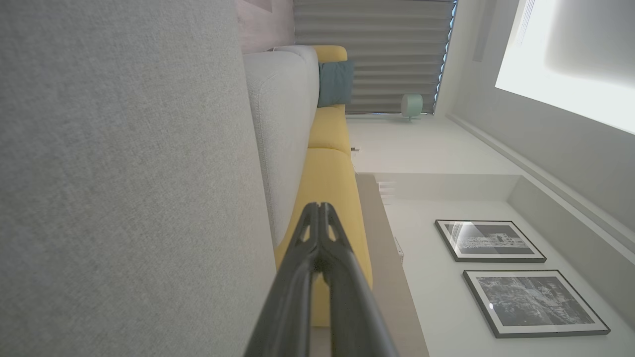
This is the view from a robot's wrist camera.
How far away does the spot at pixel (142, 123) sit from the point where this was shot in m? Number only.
0.16

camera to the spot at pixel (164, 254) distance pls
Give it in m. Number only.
0.18

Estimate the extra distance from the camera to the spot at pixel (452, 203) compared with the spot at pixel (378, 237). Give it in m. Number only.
0.79

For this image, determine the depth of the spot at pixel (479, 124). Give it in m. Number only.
3.01

